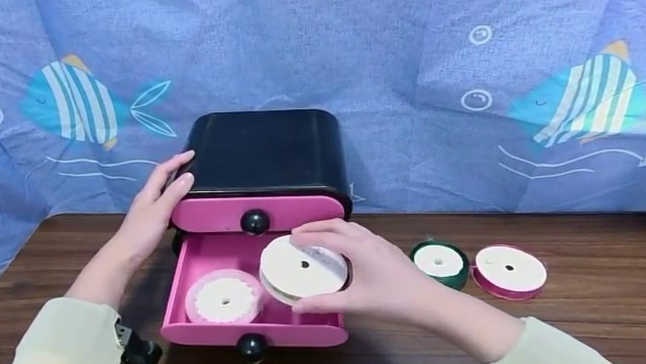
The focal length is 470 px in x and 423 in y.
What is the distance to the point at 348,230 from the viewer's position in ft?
1.377

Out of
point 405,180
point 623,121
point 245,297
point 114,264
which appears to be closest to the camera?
point 114,264

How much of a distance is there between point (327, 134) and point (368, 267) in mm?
236

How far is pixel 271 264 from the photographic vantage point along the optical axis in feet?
1.401

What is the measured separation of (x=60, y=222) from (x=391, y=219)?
50.4 centimetres

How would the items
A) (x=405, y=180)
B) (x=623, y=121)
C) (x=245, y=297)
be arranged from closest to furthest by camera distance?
(x=245, y=297) → (x=623, y=121) → (x=405, y=180)

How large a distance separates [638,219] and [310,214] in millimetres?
521

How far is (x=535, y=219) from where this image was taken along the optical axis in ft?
2.394

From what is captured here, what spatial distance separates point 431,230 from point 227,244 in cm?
28.7

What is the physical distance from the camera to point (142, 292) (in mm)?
574

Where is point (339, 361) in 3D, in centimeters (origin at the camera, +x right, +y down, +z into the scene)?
(1.7, 21.4, 50.9)

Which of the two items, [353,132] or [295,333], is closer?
[295,333]

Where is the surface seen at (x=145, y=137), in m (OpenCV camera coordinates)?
(-0.240, -0.066, 0.624)

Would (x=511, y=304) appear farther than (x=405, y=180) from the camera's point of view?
No

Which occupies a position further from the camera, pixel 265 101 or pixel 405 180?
pixel 405 180

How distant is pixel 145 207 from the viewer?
46.0 centimetres

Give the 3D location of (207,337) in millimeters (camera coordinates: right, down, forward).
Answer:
(-110, 164, 440)

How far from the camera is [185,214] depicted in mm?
485

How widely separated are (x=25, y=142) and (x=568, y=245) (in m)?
0.745

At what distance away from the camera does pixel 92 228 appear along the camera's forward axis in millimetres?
679

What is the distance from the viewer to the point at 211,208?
1.580 feet

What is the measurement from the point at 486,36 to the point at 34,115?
56.2 cm

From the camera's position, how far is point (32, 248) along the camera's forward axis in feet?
2.133
